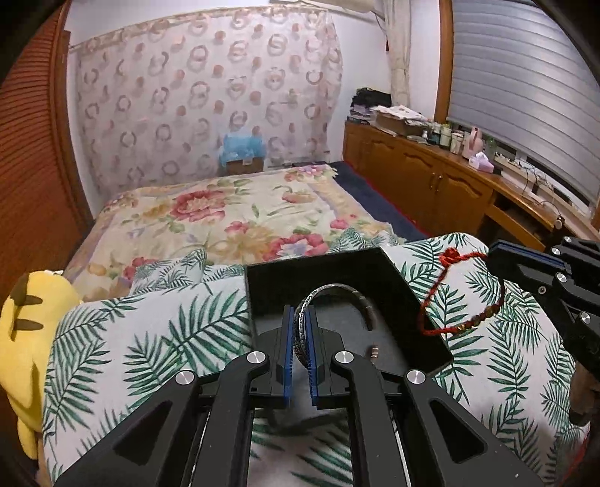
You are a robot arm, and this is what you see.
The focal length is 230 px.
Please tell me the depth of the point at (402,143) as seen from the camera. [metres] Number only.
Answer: 1.38
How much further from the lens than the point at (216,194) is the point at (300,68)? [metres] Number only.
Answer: 0.42
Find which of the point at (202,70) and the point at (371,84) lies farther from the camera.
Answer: point at (371,84)
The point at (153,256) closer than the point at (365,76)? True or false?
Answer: True
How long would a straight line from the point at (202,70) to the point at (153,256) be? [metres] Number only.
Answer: 1.55
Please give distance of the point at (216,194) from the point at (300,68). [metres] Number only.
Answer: 1.39
